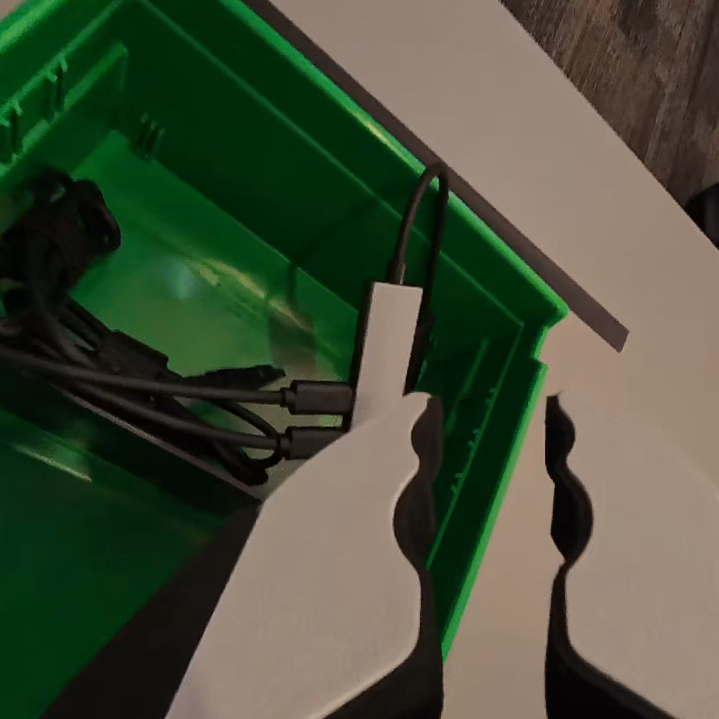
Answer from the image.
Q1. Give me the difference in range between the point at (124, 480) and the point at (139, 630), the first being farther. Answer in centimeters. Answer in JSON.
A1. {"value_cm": 20.5}

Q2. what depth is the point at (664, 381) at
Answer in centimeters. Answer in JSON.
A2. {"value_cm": 46.8}

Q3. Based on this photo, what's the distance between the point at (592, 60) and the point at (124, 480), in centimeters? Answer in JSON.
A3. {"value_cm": 183.2}

